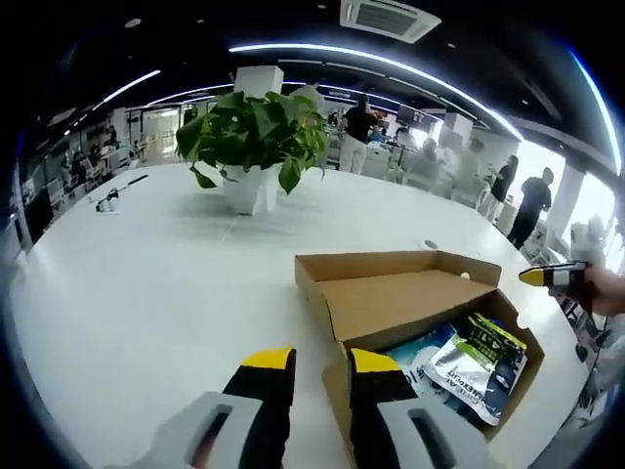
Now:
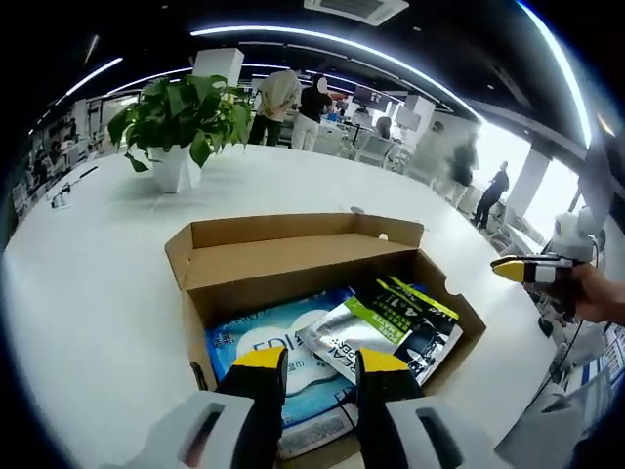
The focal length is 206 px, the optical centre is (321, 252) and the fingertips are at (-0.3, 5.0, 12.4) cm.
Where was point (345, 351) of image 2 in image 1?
[457, 380]
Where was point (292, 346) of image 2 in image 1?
[415, 379]
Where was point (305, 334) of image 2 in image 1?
[427, 369]
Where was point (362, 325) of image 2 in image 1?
[466, 358]
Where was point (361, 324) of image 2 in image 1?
[465, 358]
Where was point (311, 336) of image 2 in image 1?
[431, 370]
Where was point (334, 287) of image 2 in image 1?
[440, 326]
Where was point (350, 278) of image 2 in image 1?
[452, 318]
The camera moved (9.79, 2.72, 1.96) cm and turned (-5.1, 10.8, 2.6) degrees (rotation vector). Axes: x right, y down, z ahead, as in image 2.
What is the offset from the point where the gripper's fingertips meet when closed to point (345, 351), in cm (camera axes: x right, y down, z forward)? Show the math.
In image 1: (457, 380)
Lens distortion: too large to triangulate
Depth ≈ 17.0 cm
Right of the camera ≈ 2.2 cm
Down from the camera ≈ 8.9 cm
From the fingertips = (right, down, depth) - fingertips = (2.2, 8.9, 17.0) - (-0.3, 5.0, 12.4) = (2.5, 3.9, 4.6) cm
Would closing now pinch that exact spot? no
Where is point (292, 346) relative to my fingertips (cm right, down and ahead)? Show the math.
In image 1: (415, 379)
Lens distortion: too large to triangulate
Depth ≈ 17.8 cm
Right of the camera ≈ -2.7 cm
Down from the camera ≈ 8.7 cm
From the fingertips = (right, down, depth) - fingertips = (-2.7, 8.7, 17.8) - (-0.3, 5.0, 12.4) = (-2.4, 3.7, 5.4) cm
Would closing now pinch that exact spot? no
